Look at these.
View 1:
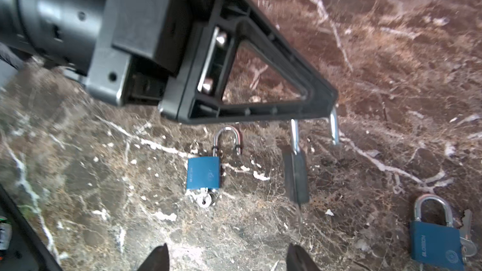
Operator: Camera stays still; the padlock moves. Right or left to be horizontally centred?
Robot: Left
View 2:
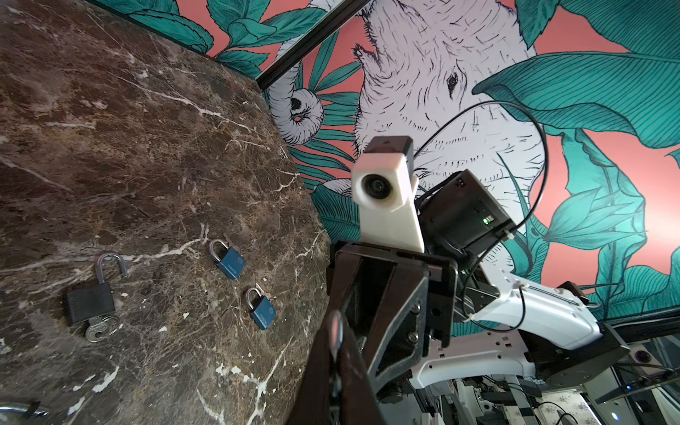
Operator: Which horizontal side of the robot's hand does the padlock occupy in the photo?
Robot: Left
